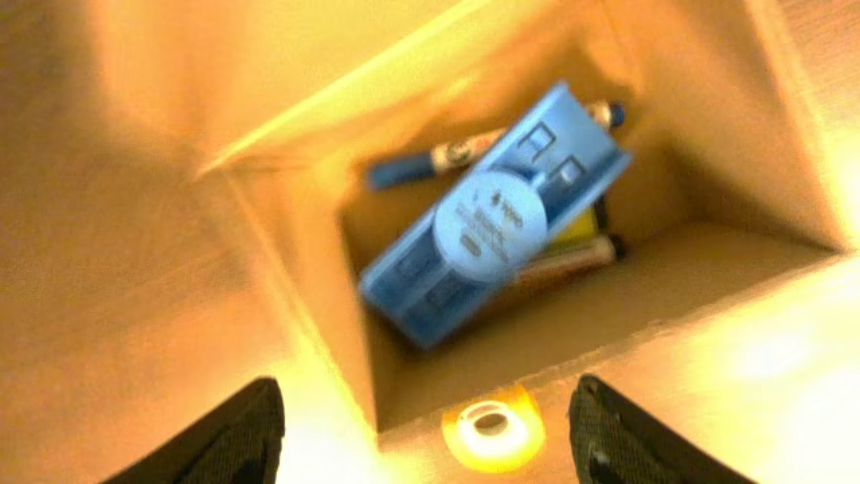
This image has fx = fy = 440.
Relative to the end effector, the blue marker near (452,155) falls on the right.
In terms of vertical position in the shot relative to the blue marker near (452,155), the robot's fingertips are further down.
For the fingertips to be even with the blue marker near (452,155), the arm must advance 16.6 centimeters.
